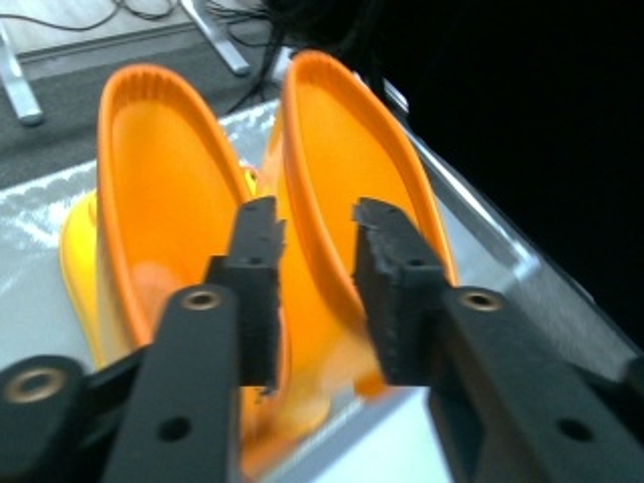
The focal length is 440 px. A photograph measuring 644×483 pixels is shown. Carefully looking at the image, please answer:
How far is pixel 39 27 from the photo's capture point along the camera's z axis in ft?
4.484

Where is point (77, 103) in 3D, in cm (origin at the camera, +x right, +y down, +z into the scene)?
(-74.0, -41.8, 126.5)

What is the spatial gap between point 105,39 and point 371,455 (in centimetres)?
155.3

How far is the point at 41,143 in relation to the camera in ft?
3.794

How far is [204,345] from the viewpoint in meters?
0.065

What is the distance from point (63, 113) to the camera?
4.043 feet

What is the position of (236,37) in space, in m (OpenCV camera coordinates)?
(-0.330, -0.784, 1.650)

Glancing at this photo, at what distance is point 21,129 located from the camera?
1.160 m

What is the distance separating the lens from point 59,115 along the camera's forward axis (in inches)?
48.11

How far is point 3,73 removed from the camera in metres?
1.199

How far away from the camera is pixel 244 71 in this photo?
5.099 ft

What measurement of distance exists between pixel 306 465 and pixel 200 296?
422 millimetres

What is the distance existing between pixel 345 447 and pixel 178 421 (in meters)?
0.453

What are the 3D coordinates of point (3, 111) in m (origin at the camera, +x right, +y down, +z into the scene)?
(-0.907, -0.370, 1.170)

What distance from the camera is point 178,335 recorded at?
0.067 meters
